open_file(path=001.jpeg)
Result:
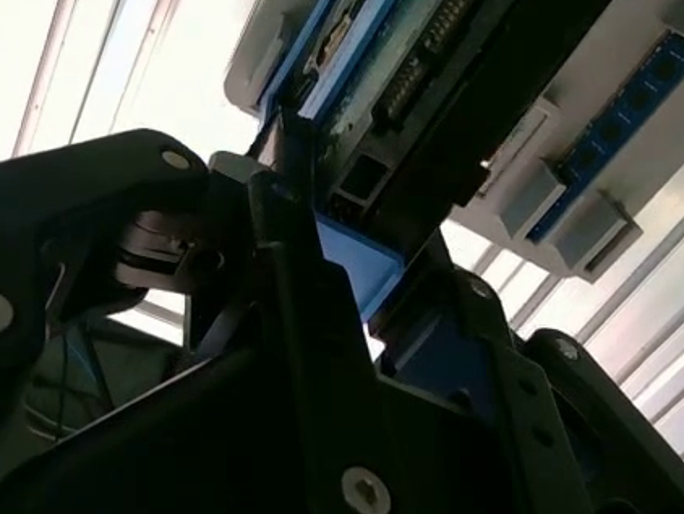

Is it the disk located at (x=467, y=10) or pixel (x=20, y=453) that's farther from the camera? the disk located at (x=467, y=10)
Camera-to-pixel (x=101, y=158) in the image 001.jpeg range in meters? 0.100 m
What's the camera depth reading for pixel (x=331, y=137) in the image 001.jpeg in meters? 0.146 m
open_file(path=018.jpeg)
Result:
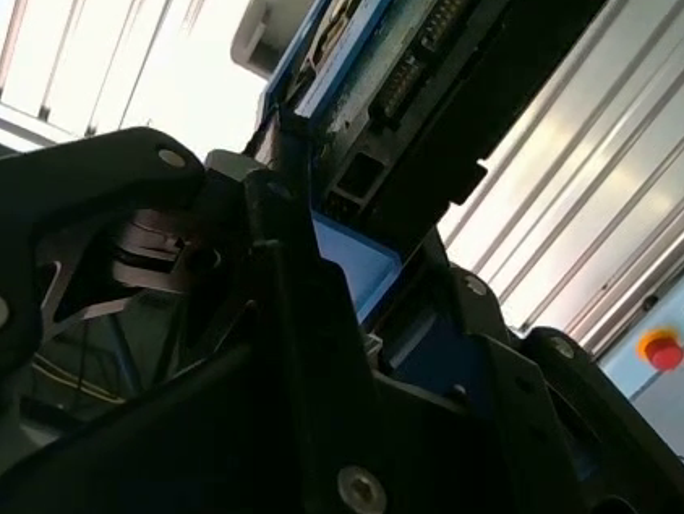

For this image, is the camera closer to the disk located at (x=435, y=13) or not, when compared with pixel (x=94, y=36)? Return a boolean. true
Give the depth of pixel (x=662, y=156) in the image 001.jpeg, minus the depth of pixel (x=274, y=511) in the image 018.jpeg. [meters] 0.240 m
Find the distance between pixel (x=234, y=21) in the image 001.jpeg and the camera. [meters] 0.277 m
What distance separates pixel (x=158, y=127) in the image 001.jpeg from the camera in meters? 0.304 m
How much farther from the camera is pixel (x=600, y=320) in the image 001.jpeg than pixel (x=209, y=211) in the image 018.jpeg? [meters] 0.262 m
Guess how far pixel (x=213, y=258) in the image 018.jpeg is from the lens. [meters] 0.116 m
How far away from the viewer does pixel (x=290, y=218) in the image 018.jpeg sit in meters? 0.111 m
